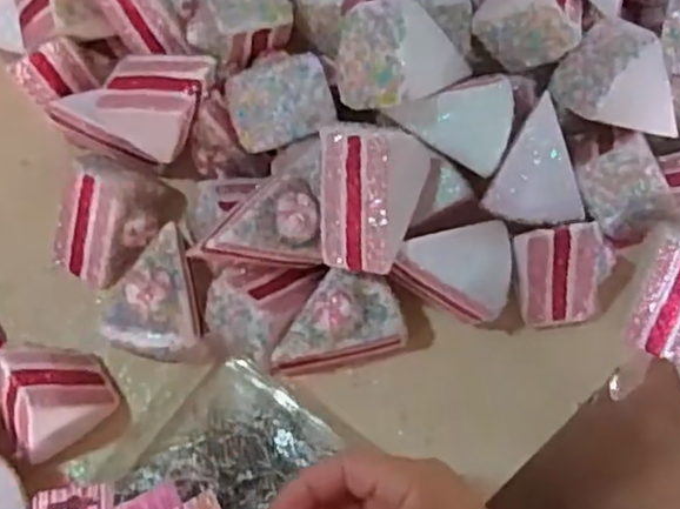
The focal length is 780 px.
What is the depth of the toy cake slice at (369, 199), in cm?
50.5
